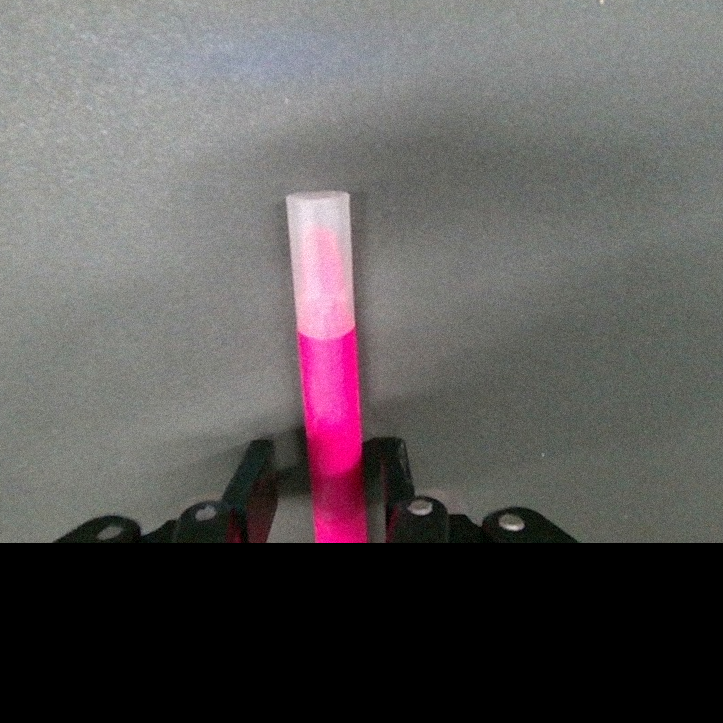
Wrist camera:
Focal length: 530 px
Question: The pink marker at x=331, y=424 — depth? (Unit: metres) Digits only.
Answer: 0.142

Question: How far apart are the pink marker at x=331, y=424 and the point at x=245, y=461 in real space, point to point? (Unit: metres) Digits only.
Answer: 0.027

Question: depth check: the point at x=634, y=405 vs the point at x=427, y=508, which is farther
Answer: point at x=634, y=405

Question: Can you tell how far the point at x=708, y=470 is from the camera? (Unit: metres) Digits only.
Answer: 0.168

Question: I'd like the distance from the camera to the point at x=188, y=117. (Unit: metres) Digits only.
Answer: 0.133

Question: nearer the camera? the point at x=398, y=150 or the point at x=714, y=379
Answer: point at x=398, y=150

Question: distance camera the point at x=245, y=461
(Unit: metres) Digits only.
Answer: 0.145

